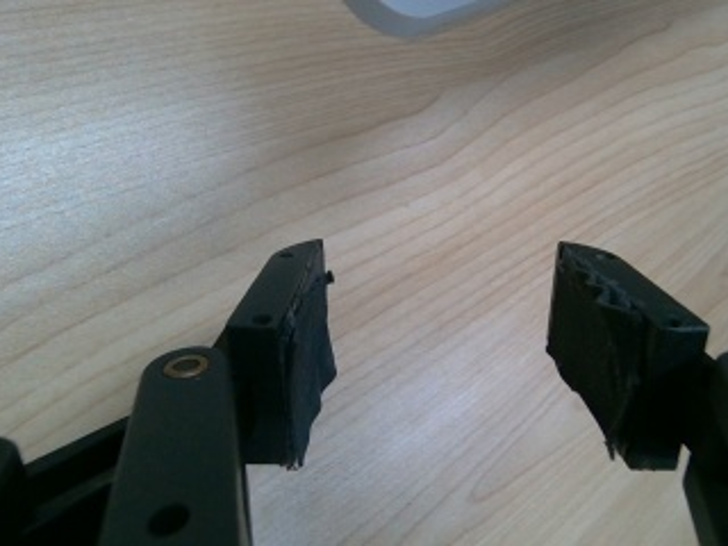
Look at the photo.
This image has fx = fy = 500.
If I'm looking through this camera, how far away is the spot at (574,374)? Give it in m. Around 0.094 m
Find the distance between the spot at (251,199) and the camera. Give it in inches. Around 5.5 in
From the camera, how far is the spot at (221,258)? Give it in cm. Around 13.6 cm
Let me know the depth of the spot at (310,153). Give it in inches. Around 5.9 in
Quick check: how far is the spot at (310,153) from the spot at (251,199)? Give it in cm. Around 2.3 cm
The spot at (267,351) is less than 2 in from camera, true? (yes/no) No
